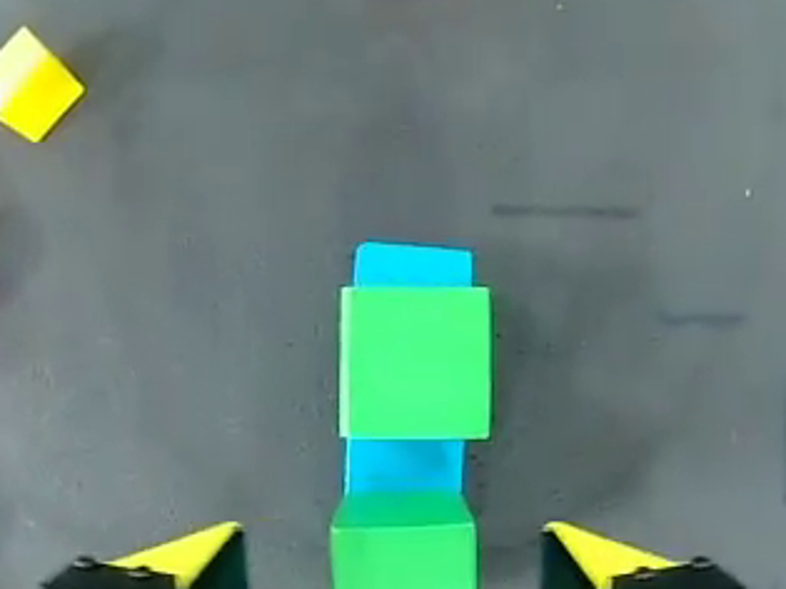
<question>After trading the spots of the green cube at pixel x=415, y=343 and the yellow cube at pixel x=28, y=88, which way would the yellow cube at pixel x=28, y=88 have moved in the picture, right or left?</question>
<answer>right</answer>
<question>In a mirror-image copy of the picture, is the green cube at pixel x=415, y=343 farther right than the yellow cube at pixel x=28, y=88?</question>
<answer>no</answer>
